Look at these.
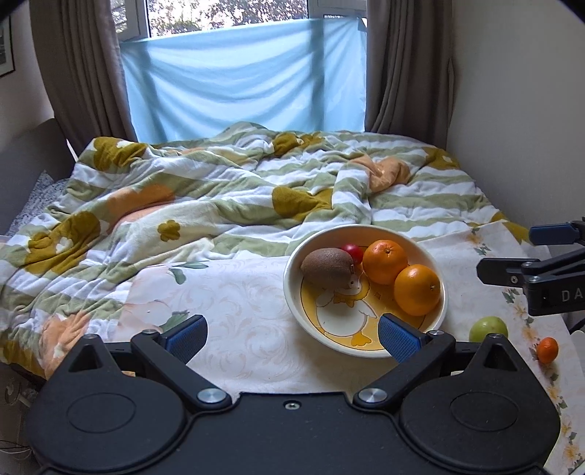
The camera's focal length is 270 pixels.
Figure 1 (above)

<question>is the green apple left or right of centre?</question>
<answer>right</answer>
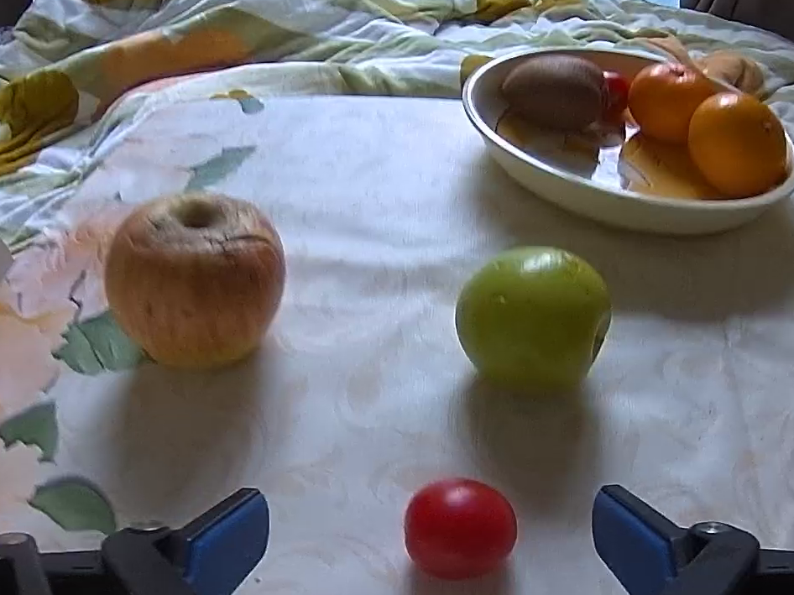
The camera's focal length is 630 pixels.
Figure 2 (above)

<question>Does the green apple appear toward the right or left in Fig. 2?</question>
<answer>right</answer>
